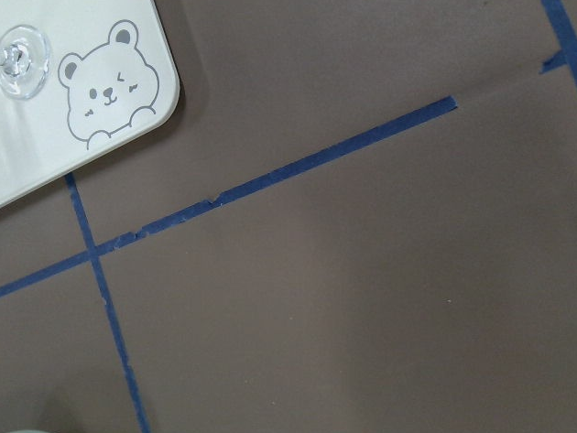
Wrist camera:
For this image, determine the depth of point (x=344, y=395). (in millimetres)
roughly 313 mm
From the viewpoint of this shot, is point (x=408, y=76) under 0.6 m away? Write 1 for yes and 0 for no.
1
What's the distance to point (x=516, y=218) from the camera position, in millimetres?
roughly 272 mm
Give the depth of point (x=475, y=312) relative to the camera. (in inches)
roughly 11.1 in
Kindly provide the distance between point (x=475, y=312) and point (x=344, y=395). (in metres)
roughly 0.112 m
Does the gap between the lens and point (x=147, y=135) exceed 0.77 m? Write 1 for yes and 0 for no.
0
